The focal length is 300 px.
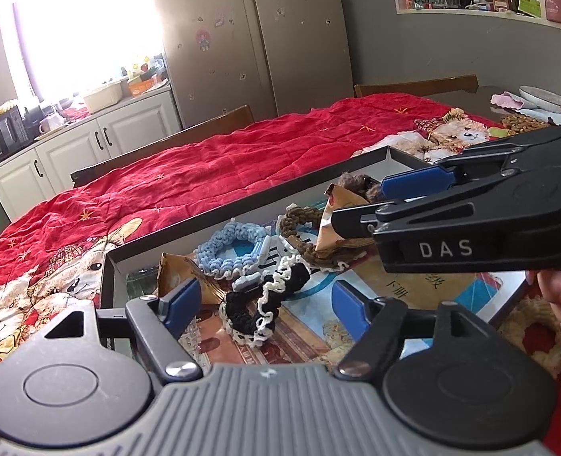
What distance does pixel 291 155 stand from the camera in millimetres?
425

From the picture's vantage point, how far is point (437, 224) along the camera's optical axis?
9.6cm

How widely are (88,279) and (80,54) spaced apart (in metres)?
2.090

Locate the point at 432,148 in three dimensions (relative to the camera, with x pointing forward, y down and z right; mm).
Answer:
(382, -112, 222)

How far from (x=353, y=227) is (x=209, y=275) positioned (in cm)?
12.2

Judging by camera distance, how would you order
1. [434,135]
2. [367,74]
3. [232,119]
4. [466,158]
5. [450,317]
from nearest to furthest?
[450,317] < [466,158] < [434,135] < [232,119] < [367,74]

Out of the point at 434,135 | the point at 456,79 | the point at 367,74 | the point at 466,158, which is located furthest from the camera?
the point at 367,74

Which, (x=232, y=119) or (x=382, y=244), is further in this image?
(x=232, y=119)

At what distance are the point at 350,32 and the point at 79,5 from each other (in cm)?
183.3

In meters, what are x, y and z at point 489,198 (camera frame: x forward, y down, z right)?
(0.086, -0.009, 0.074)

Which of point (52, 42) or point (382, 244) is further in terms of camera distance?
point (52, 42)

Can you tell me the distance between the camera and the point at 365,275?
0.220 meters

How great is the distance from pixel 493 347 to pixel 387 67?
1503mm

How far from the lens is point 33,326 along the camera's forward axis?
0.712 feet

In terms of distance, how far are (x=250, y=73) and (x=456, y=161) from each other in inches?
50.88

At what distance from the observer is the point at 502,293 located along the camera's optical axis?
159 millimetres

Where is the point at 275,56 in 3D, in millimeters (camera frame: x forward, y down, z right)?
(1228, -802, -19)

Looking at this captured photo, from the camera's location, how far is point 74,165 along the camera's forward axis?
4.645ft

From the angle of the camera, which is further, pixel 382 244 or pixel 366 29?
pixel 366 29

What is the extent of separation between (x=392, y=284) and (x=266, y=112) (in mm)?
1304

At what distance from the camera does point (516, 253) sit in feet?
0.237

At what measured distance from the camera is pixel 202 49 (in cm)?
109.9

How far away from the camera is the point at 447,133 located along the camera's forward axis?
0.405m
